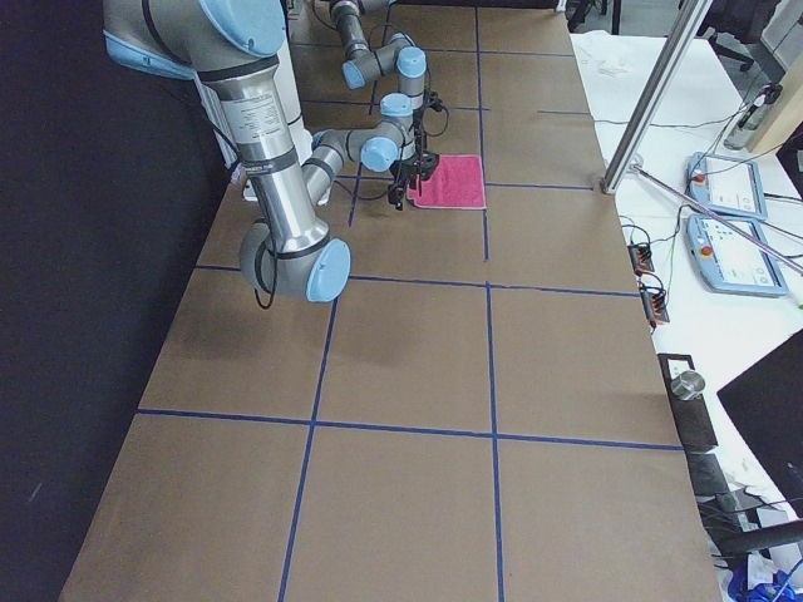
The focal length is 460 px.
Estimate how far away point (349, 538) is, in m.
0.89
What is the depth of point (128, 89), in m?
1.03
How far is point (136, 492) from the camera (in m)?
0.94
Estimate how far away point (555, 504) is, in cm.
92.7
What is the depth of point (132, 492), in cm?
94.0
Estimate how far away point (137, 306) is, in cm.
116.6
